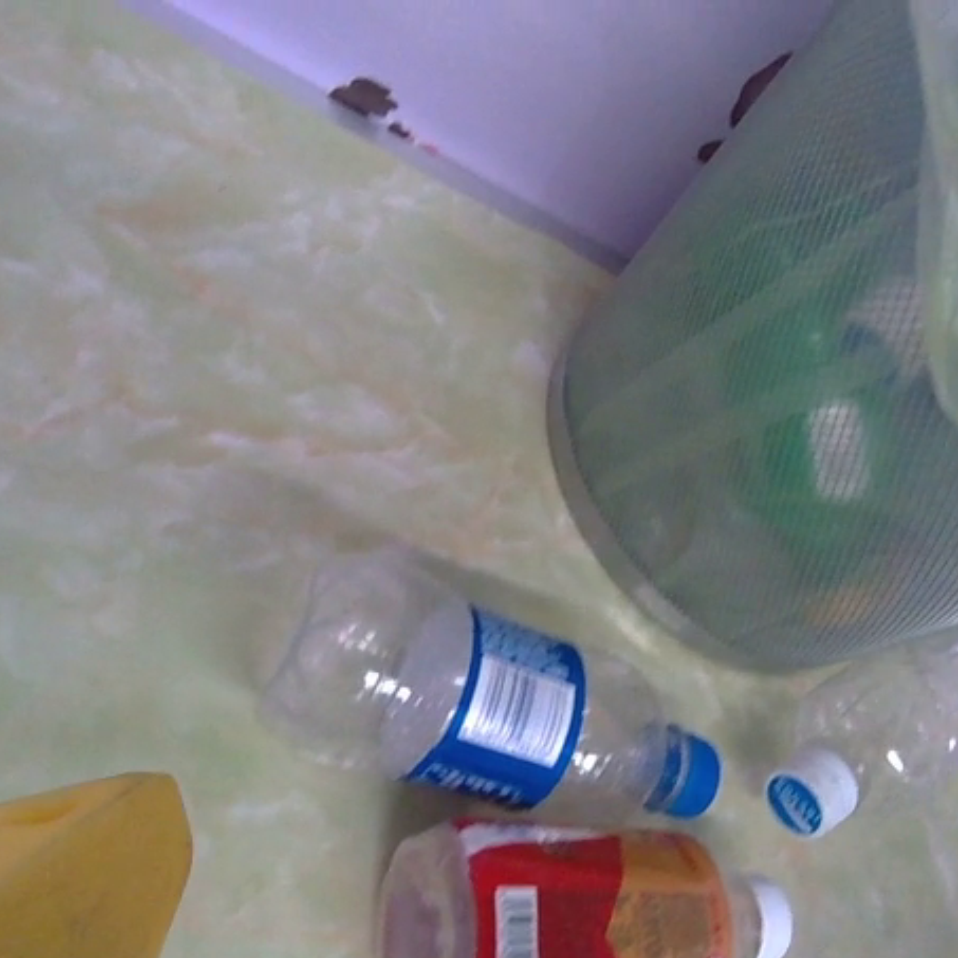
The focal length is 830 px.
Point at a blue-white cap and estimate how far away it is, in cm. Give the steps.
Pixel: (694, 770)
Edge pixels: (676, 815), (699, 736)
Apparent span = sqrt((699 - 676)**2 + (815 - 736)**2) = 82 px
Physical span ~ 2.8 cm
Distance from the camera = focal length * physical span / apparent span = 830 * 2.8 / 82 = 28.3 cm
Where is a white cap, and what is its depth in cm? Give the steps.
Pixel: (815, 791)
Edge pixels: (781, 822), (847, 762)
Apparent span = sqrt((847 - 781)**2 + (822 - 762)**2) = 89 px
Physical span ~ 3.5 cm
Distance from the camera = focal length * physical span / apparent span = 830 * 3.5 / 89 = 32.6 cm
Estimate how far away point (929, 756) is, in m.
0.340
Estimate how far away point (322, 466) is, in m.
0.307
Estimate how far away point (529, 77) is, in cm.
40.9
